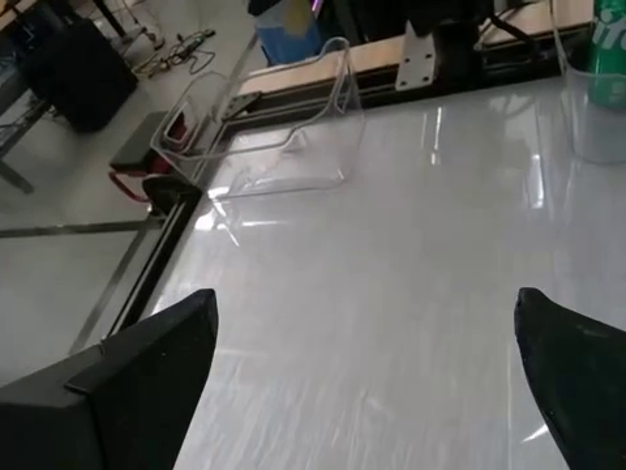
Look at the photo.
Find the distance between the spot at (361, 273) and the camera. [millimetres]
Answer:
Its depth is about 437 mm.
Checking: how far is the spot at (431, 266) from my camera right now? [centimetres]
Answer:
The depth is 41 cm.
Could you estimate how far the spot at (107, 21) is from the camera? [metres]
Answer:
Depth: 4.65 m.
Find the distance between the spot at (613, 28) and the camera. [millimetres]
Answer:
About 372 mm.
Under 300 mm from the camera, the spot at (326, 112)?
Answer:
nope
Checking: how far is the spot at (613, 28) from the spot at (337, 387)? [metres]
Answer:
They're about 0.41 m apart.
